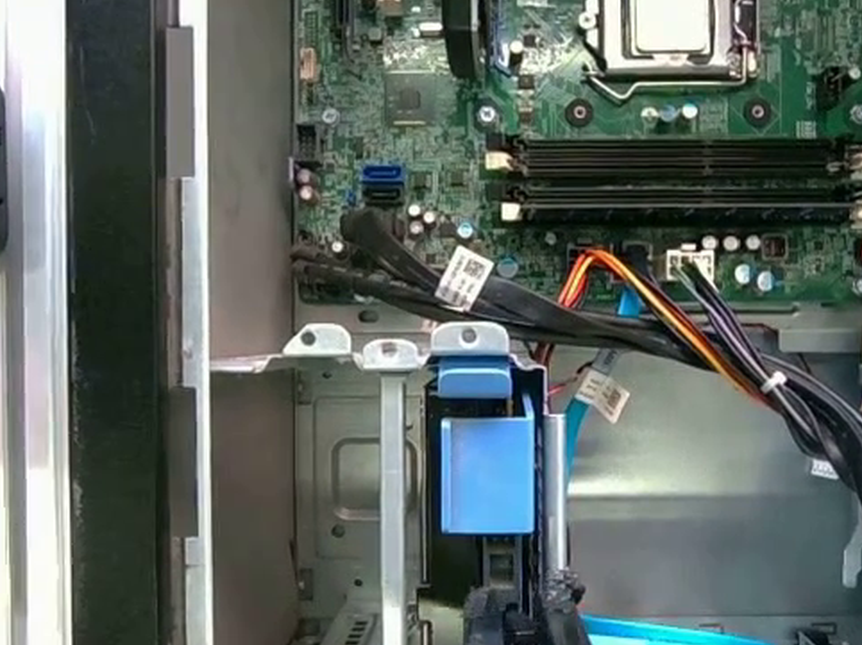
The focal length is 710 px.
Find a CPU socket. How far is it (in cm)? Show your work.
Location: (662, 24)
Edges: (584, 34), (757, 25)
Apparent size = sqrt((757 - 584)**2 + (34 - 25)**2) = 173 px
Physical size ~ 7.4 cm
Depth = focal length * physical size / apparent size = 710 * 7.4 / 173 = 30.4 cm
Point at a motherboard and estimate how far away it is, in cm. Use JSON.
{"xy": [542, 84], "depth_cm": 29.9}
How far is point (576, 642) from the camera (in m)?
0.126
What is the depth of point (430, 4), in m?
0.299
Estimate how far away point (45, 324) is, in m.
0.320
